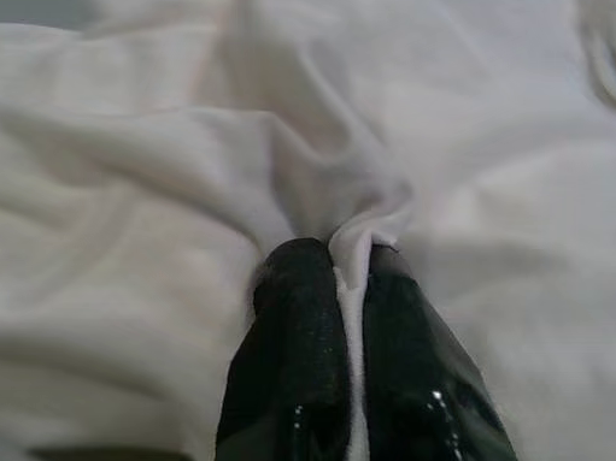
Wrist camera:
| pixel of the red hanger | not in view |
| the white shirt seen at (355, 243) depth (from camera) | 82 millimeters |
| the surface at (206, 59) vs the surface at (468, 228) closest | the surface at (468, 228) |
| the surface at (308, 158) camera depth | 99 millimeters |
